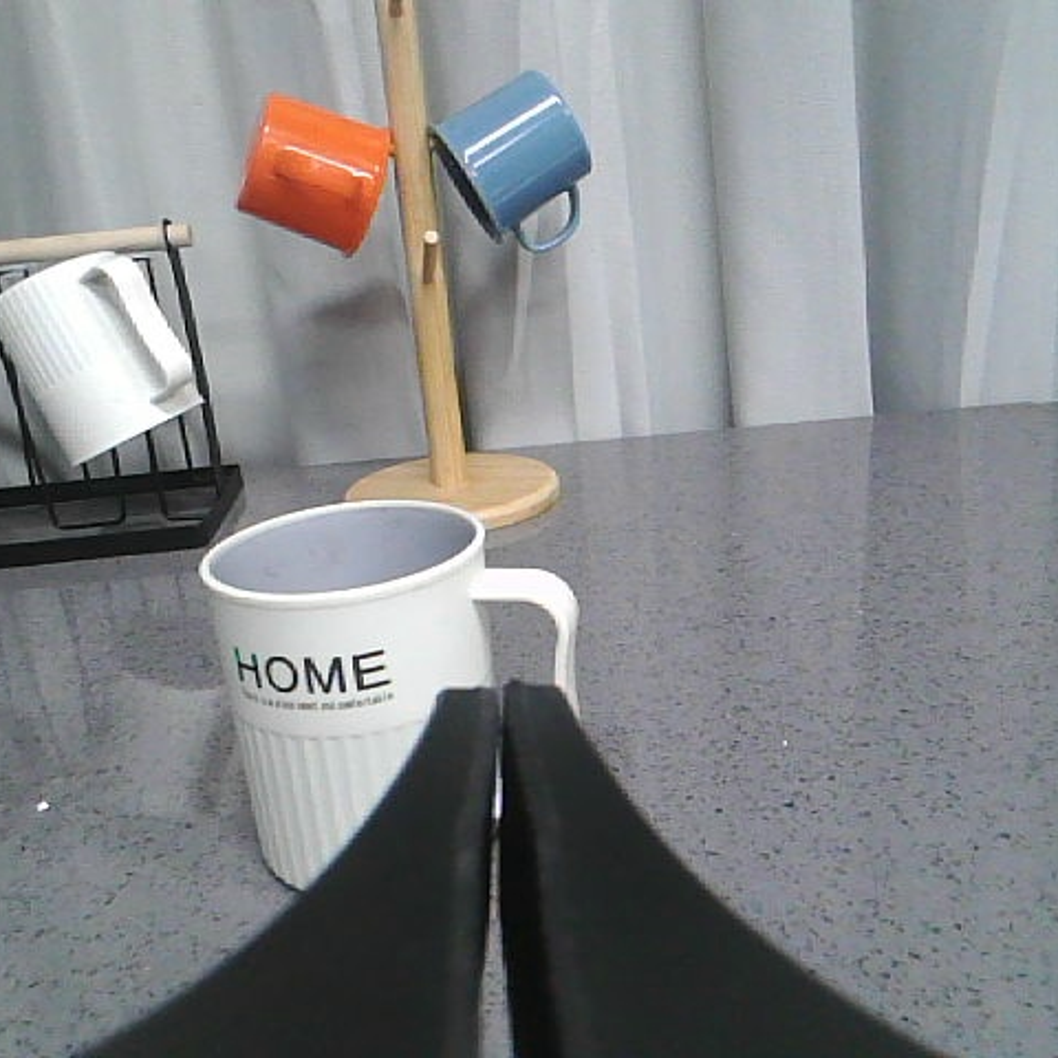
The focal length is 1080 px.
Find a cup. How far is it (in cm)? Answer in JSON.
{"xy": [102, 364], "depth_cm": 58.3}
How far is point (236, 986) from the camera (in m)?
0.062
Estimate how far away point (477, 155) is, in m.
0.603
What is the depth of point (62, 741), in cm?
42.1
